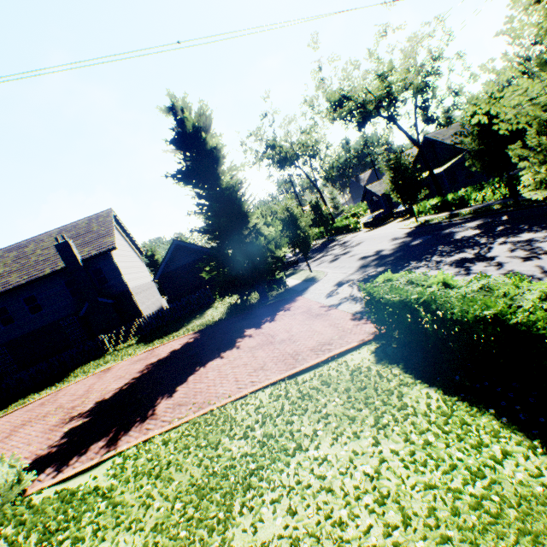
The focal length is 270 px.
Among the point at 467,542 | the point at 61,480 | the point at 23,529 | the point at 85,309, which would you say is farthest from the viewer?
the point at 85,309

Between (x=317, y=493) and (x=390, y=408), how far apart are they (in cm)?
214

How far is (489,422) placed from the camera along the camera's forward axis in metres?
4.32

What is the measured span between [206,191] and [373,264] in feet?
41.3

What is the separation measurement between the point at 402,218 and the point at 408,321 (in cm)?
2788

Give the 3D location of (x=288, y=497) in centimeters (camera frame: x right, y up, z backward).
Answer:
(23, -340, -416)

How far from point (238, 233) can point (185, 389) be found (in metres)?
11.5

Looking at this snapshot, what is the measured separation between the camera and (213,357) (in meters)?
11.4

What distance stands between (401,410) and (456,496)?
5.46 feet

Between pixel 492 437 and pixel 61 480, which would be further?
pixel 61 480

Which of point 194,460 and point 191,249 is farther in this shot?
point 191,249

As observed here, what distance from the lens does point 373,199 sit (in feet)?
151

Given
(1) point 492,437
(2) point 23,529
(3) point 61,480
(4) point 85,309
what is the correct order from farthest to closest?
(4) point 85,309 > (3) point 61,480 > (2) point 23,529 > (1) point 492,437

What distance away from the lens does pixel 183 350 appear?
1371 centimetres

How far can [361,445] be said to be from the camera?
15.2 feet

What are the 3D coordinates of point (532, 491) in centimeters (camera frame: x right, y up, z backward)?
(310, -260, -326)

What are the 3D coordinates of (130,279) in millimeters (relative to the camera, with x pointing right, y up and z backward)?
(-12432, -482, -23750)

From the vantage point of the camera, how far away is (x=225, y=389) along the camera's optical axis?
831 cm

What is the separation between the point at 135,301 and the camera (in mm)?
22469

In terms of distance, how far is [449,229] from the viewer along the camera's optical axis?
1789 cm

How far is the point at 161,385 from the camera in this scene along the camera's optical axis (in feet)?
33.3

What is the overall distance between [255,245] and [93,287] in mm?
13910

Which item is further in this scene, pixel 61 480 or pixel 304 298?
pixel 304 298
